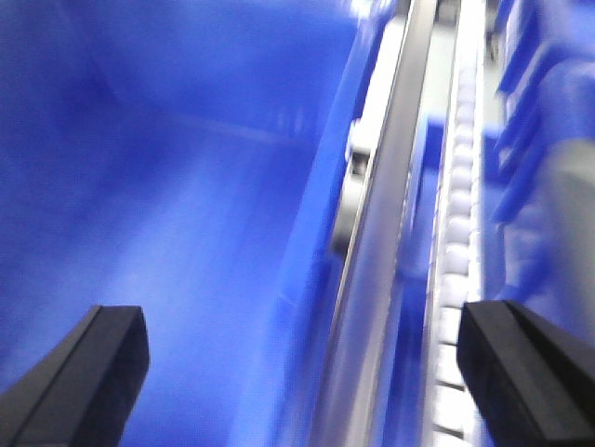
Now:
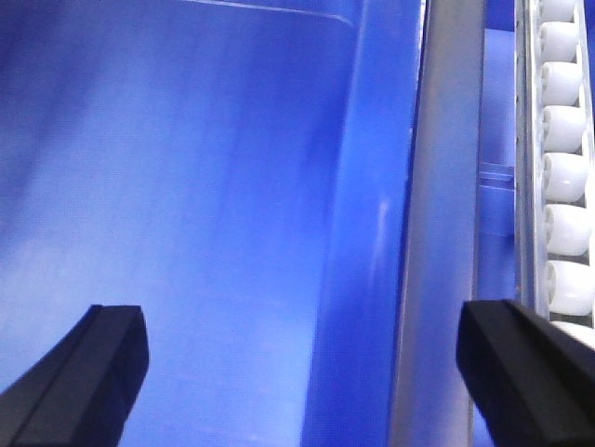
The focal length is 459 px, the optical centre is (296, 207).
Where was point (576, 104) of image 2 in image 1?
[468, 243]
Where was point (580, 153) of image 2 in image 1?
[467, 275]
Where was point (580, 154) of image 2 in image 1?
[467, 275]
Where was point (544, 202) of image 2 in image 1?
[441, 302]
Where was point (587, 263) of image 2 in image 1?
hidden
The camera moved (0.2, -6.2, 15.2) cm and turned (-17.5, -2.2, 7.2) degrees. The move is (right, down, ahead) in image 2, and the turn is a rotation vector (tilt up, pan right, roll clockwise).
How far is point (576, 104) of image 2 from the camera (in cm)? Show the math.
Same point in image 1: (468, 243)
Lens distortion: small
Without the rotation = (468, 243) rotated by (17.5, 2.2, -7.2) degrees = (488, 76)
Disparity in x = 488 - 576 = -88 px
Pixels from centre = 488 - 296 = 192 px
Depth = (focal length * move right - pixels from centre * move ahead) / disparity = (459 * 0.2 - 192 * 15.2) / (-88) = (91.8 - 2918.4) / (-88) = -2826.6 / (-88) = 32.1 cm
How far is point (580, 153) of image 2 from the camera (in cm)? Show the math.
Same point in image 1: (467, 275)
Lens distortion: small
Without the rotation = (467, 275) rotated by (17.5, 2.2, -7.2) degrees = (487, 110)
Disparity in x = 487 - 580 = -93 px
Pixels from centre = 487 - 296 = 191 px
Depth = (focal length * move right - pixels from centre * move ahead) / disparity = (459 * 0.2 - 191 * 15.2) / (-93) = (91.8 - 2903.2) / (-93) = -2811.4 / (-93) = 30.2 cm
